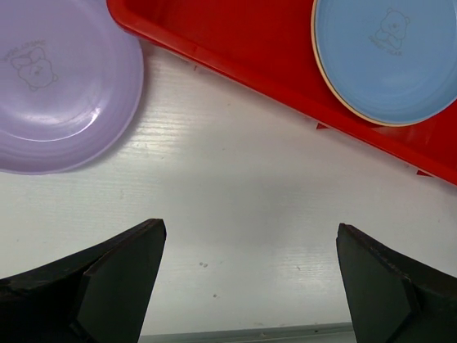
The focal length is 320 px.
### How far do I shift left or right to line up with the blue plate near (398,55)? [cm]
Right 16.0 cm.

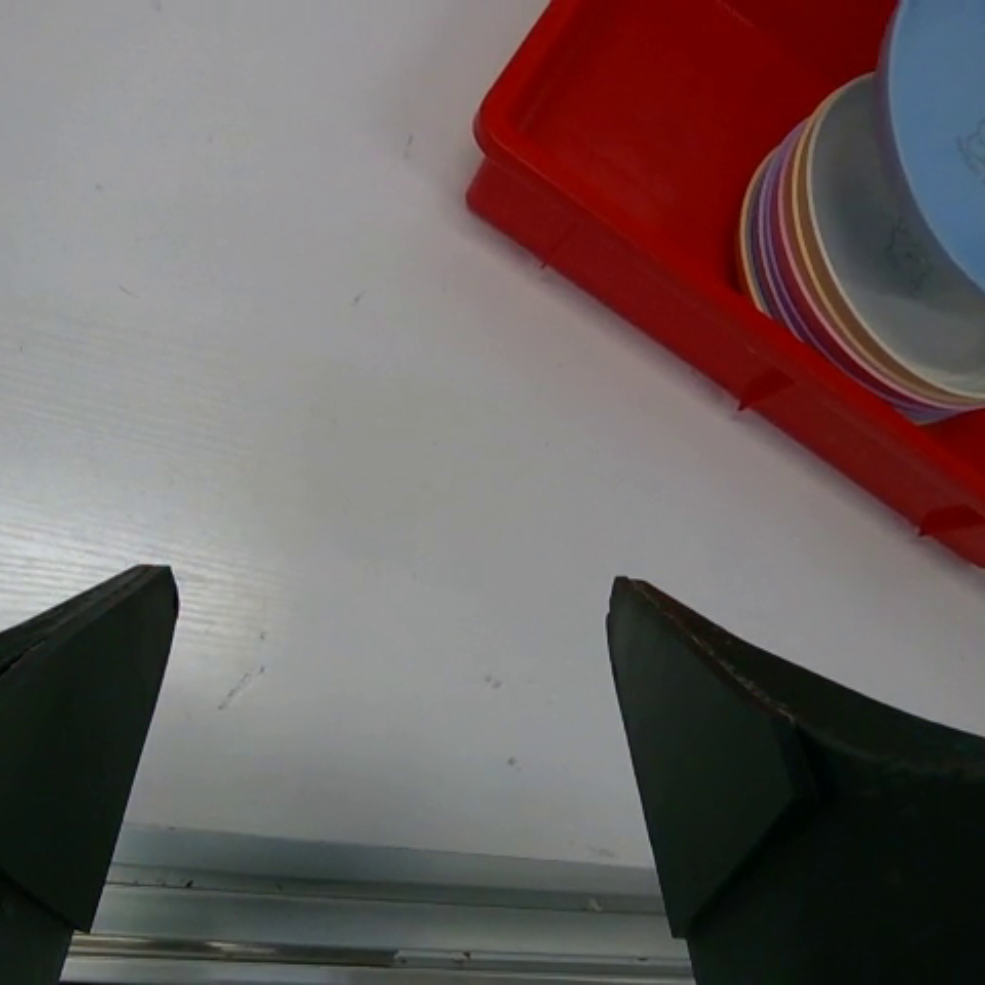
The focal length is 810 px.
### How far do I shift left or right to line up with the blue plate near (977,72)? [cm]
Right 27.7 cm.

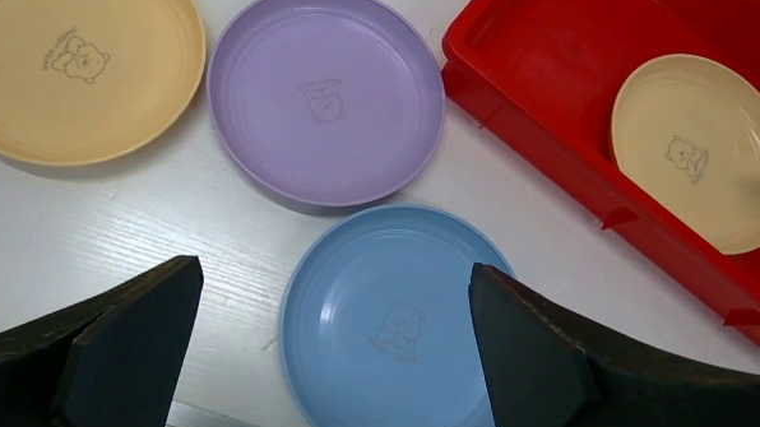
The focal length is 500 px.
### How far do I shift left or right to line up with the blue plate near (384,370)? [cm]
Right 3.1 cm.

